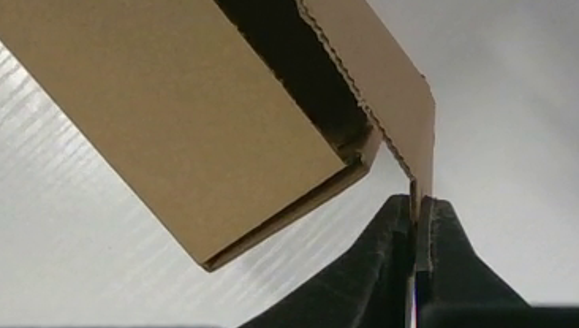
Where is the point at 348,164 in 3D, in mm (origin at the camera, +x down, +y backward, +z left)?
(0, -162, -14)

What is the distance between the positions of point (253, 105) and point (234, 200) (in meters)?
0.025

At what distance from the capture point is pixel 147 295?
0.288 meters

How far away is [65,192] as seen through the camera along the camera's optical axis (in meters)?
0.281

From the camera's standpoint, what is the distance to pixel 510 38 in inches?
9.50

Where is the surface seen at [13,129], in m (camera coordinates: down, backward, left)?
(-0.013, -0.277, 0.097)

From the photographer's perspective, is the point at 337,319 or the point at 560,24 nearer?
the point at 337,319

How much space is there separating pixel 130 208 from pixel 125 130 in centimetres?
11.5

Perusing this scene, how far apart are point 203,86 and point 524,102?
0.137m

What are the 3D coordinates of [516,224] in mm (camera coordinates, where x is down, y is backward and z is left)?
(24, -260, -89)

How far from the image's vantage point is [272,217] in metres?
0.174

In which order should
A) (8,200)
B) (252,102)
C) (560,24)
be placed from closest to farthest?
(252,102)
(560,24)
(8,200)

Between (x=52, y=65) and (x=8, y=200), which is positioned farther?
(x=8, y=200)

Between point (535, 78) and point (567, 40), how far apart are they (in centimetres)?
1.8

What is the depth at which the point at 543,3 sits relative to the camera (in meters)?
0.236

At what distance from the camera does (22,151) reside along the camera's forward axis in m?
0.279

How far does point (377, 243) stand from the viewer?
0.113m

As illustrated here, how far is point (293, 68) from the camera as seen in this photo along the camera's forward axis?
16.2 cm

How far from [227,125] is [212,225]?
2.7cm

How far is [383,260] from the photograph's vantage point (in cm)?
10.5

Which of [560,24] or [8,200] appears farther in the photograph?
[8,200]

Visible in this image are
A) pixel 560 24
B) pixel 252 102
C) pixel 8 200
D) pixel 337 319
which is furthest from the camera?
pixel 8 200
